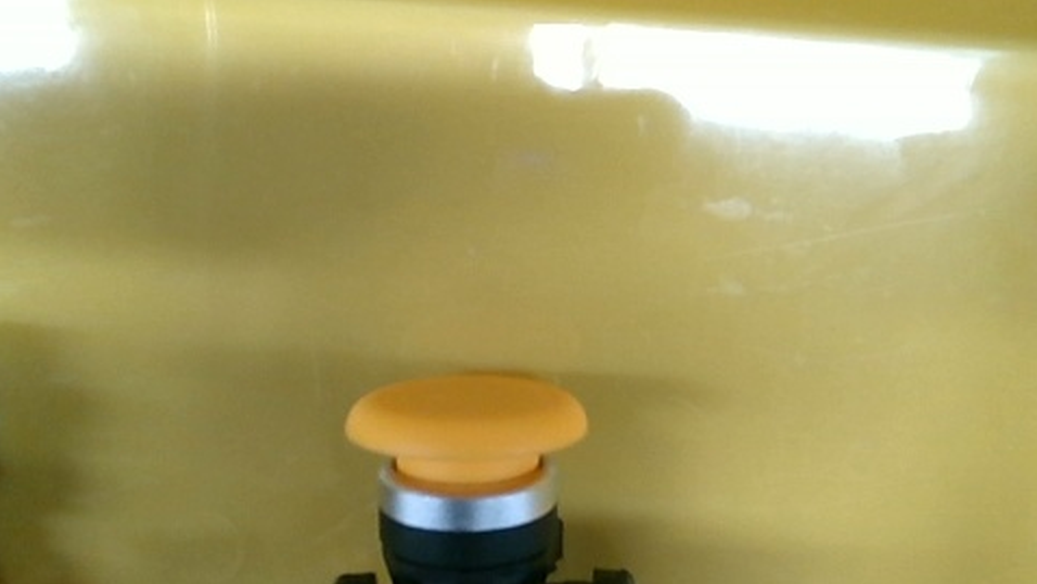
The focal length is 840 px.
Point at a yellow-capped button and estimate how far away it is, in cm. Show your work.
Position in the image: (463, 435)
Edge pixels: (348, 435), (584, 435)
Size in the image = 584 - 348 = 236 px
Actual size: about 3.8 cm
Depth = focal length * actual size / size in the image = 840 * 3.8 / 236 = 13.5 cm
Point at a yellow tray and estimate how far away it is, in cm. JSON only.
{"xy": [786, 131], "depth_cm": 14.7}
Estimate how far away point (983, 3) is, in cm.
13.2
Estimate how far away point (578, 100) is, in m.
0.147
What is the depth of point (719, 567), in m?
0.165
